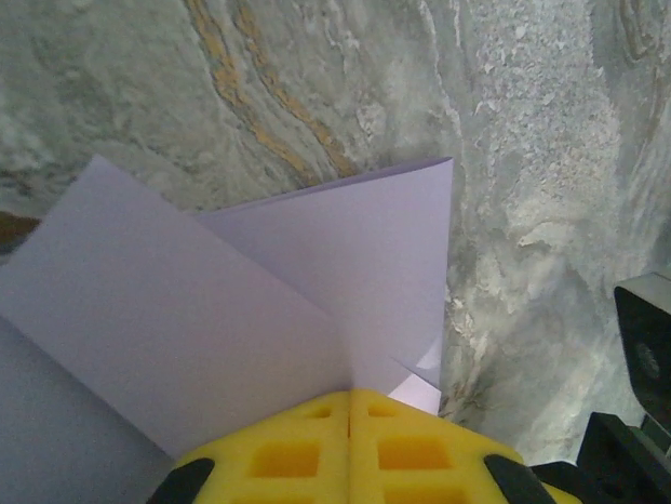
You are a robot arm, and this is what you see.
- does the paper near (x=312, y=264) sit further than 12 centimeters away from the lens
Reply YES or NO.
- NO
- Which one's nearer, the spot at pixel (x=499, y=45) or the spot at pixel (x=242, y=138)? Use a full sentence.
- Measured from the camera, the closer of the spot at pixel (x=499, y=45) and the spot at pixel (x=242, y=138) is the spot at pixel (x=242, y=138).
- How far is the spot at pixel (x=53, y=124) from me, looking through this camera? A rough figure will do. Use a full sentence.
- The distance from the camera to the spot at pixel (x=53, y=124) is 5 centimeters.
- How far into the scene is the spot at pixel (x=494, y=42), counting from the camera? A rough figure will do. Use a full sentence.
- In this image, the depth of the spot at pixel (x=494, y=42) is roughly 9 centimeters.
- Would you say the spot at pixel (x=347, y=50) sits under 20 centimeters away from the camera? Reply YES or NO.
- YES
- Work out how far the spot at pixel (x=337, y=383) is from the camera's viewpoint. A rough figure will do. Use a full sentence.
- Relative to the camera, the spot at pixel (x=337, y=383) sits at a depth of 9 centimeters.
